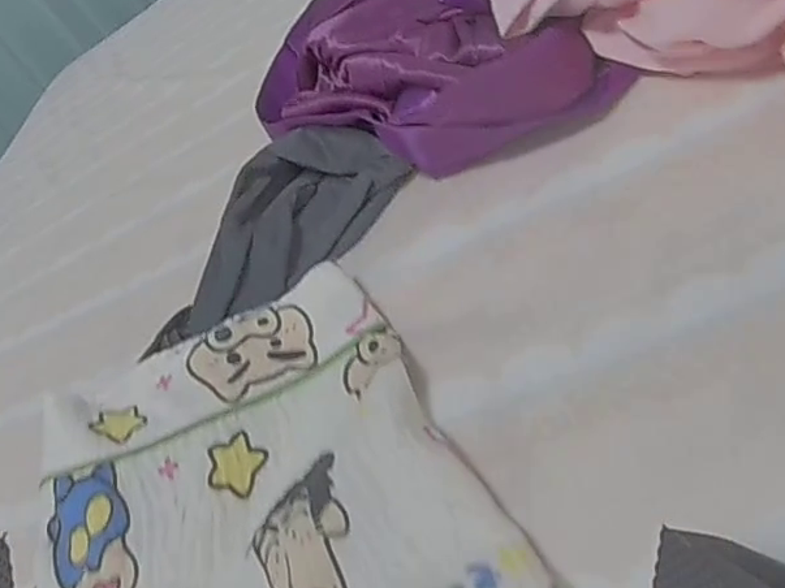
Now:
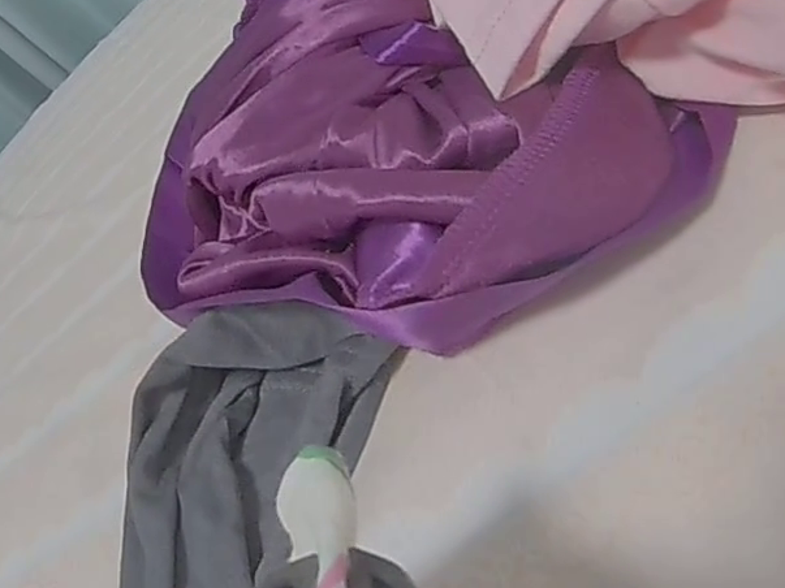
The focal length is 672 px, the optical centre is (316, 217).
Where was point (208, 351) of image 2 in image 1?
[294, 151]
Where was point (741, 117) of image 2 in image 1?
[641, 75]
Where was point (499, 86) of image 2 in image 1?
[504, 30]
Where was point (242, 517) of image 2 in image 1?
[290, 251]
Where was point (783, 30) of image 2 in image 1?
[658, 24]
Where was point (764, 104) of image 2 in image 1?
[654, 70]
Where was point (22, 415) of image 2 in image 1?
[131, 209]
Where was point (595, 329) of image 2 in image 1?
[519, 172]
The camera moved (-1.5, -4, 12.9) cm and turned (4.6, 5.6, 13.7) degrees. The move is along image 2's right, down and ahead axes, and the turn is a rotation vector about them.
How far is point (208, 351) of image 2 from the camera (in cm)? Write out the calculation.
Match in image 1: (294, 151)
Lens distortion: small
Without the rotation = (294, 151) rotated by (-4.6, -5.6, -13.7) degrees = (220, 219)
Shift in y = 219 - 351 = -132 px
Pixels from centre = 219 - 217 = 2 px
Depth = (focal length × move down - pixels from centre × move ahead) / shift = (672 × (-4) - 2 × 12.9) / (-132) = (-2688 - 25.8) / (-132) = -2713.8 / (-132) = 20.6 cm
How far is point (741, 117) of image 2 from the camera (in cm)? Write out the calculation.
Match in image 1: (641, 75)
Lens distortion: too large to triangulate
Estimated depth ≈ 16.0 cm
